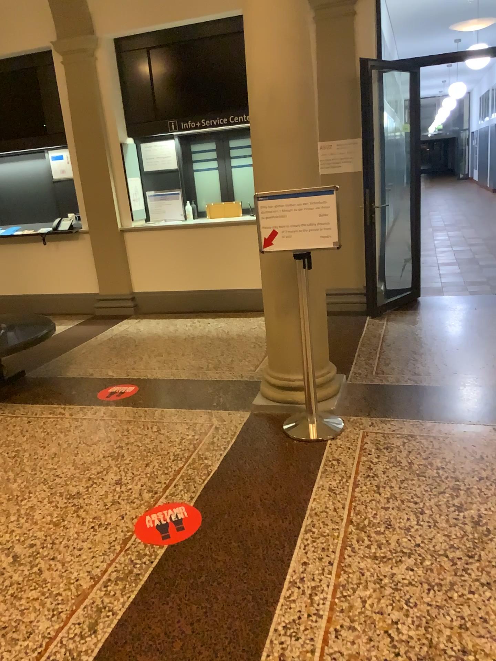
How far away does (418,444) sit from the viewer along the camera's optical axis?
114 inches

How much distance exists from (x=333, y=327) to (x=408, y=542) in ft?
9.52

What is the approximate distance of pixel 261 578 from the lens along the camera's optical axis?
2.05 meters

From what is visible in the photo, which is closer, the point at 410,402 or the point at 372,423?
the point at 372,423

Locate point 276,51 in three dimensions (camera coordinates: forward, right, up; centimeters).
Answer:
(297, 16, 147)

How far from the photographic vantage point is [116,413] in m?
3.67

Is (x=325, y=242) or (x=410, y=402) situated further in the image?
(x=410, y=402)

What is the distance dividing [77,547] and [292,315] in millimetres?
1717

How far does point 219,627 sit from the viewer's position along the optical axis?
1.85m

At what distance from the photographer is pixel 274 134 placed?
307 centimetres

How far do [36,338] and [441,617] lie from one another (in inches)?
132

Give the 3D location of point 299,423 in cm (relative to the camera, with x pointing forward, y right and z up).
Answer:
(319, 31, -58)

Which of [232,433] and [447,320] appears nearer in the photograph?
[232,433]

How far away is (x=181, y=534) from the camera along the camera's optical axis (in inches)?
91.8

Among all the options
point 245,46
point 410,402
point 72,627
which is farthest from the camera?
point 410,402

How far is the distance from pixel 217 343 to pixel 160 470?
2087 millimetres

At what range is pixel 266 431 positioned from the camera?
3213 millimetres

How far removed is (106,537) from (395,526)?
1232mm

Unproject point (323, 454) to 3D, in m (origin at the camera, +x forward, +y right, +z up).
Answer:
(2.89, 0.40, -0.69)

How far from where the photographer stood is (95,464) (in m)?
3.00

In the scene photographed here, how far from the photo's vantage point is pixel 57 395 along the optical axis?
409cm

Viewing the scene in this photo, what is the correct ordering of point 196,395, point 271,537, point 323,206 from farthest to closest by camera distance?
point 196,395
point 323,206
point 271,537

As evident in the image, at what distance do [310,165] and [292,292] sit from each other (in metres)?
0.73
